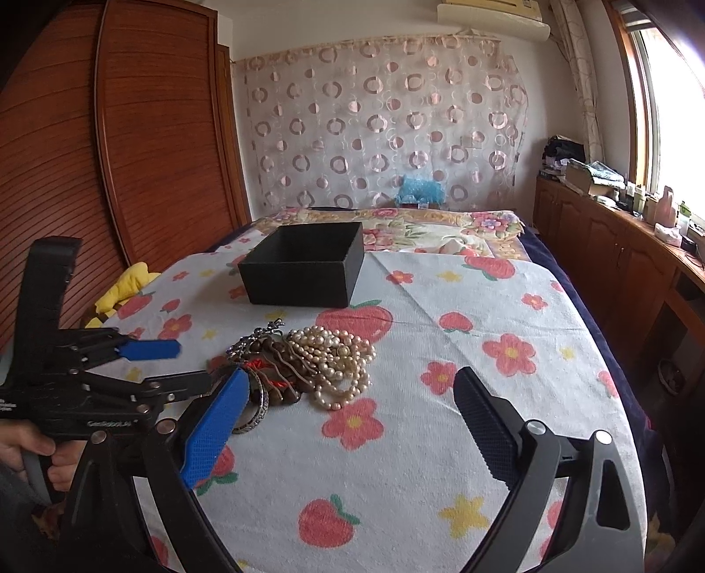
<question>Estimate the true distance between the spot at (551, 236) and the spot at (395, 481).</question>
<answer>about 2.058 metres</answer>
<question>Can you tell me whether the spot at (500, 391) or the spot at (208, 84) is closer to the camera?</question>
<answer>the spot at (500, 391)</answer>
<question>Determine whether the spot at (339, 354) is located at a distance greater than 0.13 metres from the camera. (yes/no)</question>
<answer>yes</answer>
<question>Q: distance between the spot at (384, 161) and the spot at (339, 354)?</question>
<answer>about 2.028 metres</answer>
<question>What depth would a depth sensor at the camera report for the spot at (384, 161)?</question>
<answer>about 1.912 metres</answer>
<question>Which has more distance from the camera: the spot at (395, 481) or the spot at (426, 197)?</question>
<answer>the spot at (426, 197)</answer>
